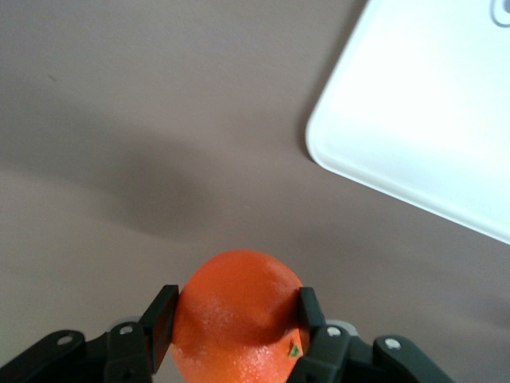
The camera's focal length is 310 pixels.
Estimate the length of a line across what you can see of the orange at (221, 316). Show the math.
True size ~ 5.7 cm
Edges: (174, 316), (297, 316)
Size in the image = 297 - 174 = 123 px
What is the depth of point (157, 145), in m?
0.265
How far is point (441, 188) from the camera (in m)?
0.295
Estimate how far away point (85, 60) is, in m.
0.235
